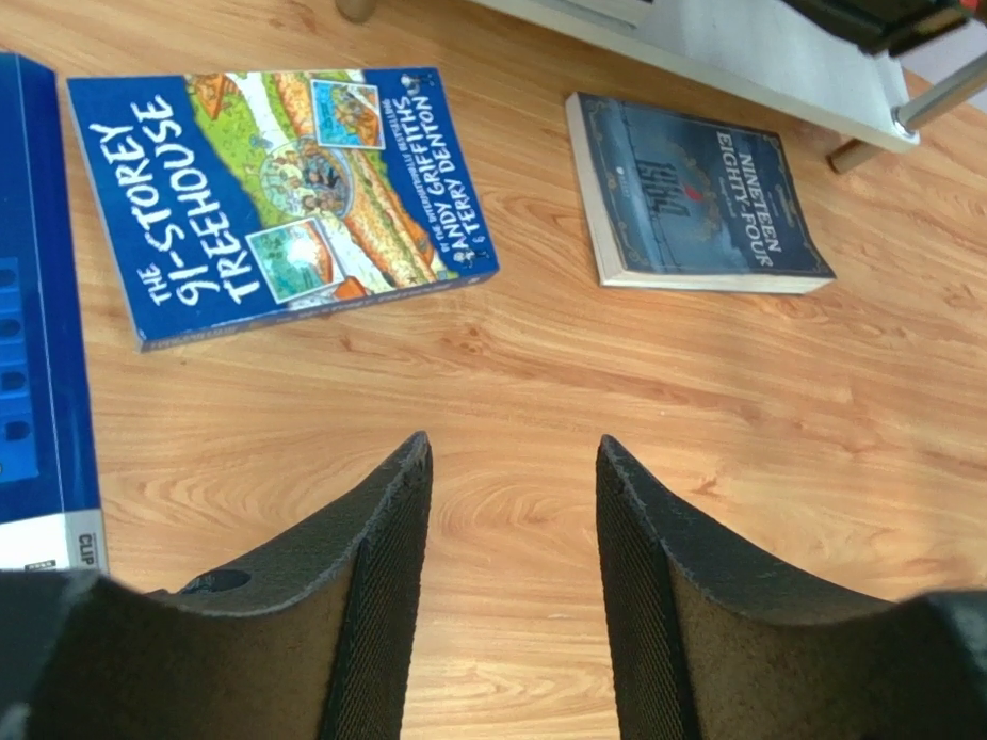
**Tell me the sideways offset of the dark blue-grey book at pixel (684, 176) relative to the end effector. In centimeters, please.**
Close to 12.4 centimeters to the right.

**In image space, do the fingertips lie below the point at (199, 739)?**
No.

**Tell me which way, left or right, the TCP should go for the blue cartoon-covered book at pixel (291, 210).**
Going by the photo, left.

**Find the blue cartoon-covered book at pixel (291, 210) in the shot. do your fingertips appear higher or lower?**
The fingertips are lower in the shot.

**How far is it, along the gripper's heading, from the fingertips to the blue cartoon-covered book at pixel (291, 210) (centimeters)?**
21.1 centimeters from the fingertips.

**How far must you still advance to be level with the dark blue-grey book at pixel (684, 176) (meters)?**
Roughly 0.360 meters.

